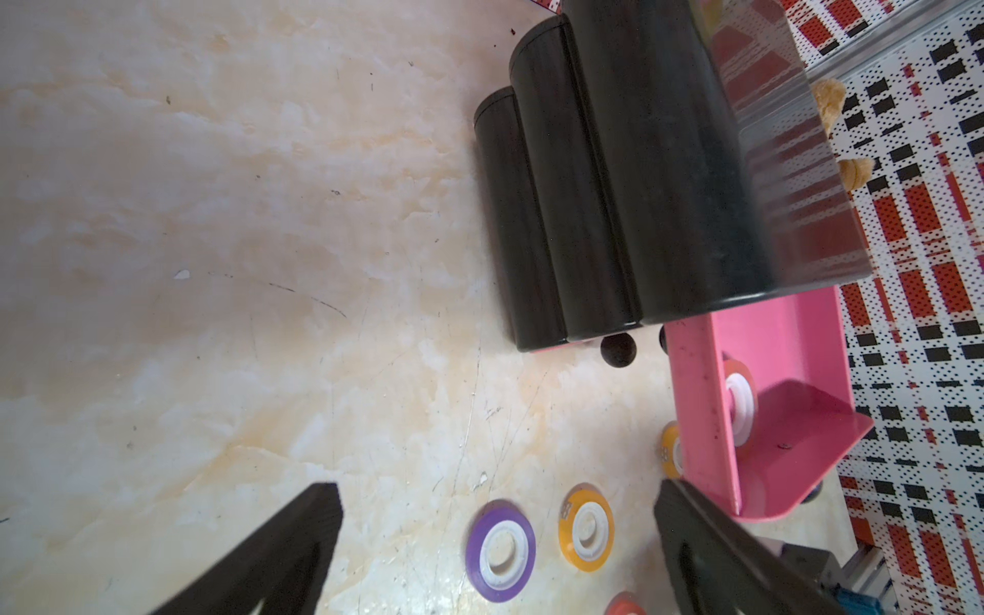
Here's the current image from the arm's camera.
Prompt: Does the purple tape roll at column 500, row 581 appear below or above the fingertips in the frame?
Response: Below

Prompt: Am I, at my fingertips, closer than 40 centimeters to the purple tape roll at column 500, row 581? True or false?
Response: True

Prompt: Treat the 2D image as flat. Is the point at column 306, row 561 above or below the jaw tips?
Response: Below

